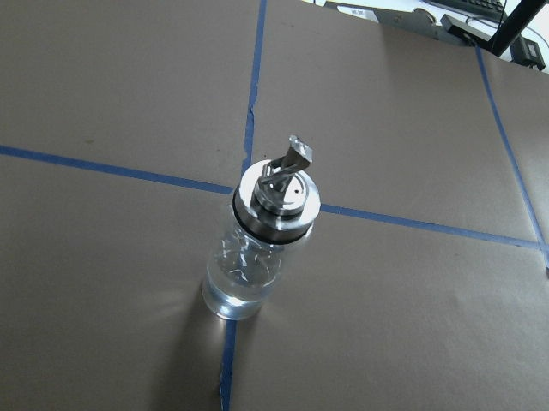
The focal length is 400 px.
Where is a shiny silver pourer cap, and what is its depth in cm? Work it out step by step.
Pixel: (277, 199)
Edge pixels: (258, 162), (308, 229)
Size in pixels = sqrt((308 - 258)^2 + (229 - 162)^2) = 84 px
Actual size ≈ 5.2 cm
Distance from the camera = focal length * actual size / size in pixels = 400 * 5.2 / 84 = 24.8 cm
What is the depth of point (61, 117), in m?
0.417
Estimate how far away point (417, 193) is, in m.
0.507
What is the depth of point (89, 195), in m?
0.382
